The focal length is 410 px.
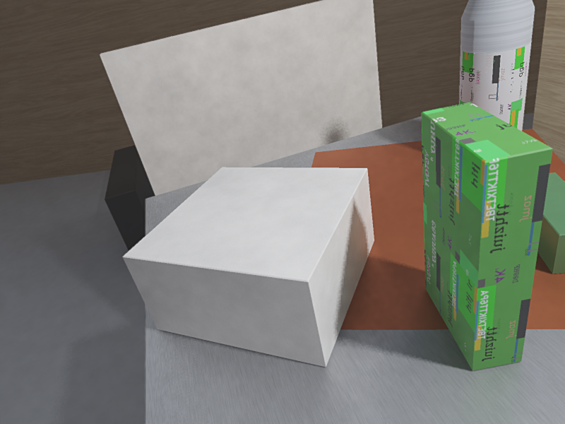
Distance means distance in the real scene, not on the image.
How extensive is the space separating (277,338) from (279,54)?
2.194 feet

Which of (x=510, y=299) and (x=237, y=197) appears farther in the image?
(x=237, y=197)

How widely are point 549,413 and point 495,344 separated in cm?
5.0

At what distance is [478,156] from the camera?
22.7 cm

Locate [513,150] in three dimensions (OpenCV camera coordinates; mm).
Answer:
(125, -33, 224)

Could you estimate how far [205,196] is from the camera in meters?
0.43

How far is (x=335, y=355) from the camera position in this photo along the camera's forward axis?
0.34 meters

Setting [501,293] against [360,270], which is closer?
[501,293]

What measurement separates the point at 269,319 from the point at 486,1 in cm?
41.6

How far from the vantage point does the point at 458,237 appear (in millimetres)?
279

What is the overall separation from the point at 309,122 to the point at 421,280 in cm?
60.8

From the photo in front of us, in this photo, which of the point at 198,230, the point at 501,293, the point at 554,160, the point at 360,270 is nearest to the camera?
the point at 501,293

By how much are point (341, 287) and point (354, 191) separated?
0.294 ft

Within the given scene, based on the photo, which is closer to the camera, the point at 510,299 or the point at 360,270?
the point at 510,299

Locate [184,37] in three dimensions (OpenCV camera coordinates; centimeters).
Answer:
(-18.6, -33.2, 78.7)

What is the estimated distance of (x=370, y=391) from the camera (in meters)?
0.31

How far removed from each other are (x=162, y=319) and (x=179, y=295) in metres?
0.05

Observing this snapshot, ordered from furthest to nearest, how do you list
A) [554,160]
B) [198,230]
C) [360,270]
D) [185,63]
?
[185,63] > [554,160] > [360,270] > [198,230]

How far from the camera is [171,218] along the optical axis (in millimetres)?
404

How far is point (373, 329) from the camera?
1.166 ft

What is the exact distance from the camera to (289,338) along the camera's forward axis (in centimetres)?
33.0

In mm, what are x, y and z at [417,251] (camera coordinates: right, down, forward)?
(141, 42, 432)

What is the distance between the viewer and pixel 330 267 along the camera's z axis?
328 millimetres
